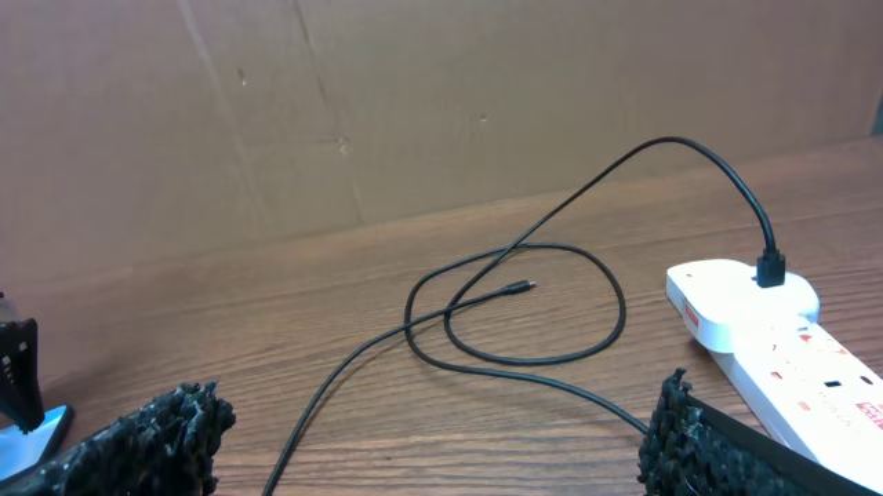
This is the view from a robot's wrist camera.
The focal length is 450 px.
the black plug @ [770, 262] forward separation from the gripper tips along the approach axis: 7 inches
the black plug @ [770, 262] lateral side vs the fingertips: right
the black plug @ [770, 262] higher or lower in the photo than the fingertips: higher
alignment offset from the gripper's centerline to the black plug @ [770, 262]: right: 8 inches, down: 2 inches
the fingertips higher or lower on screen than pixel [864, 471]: higher
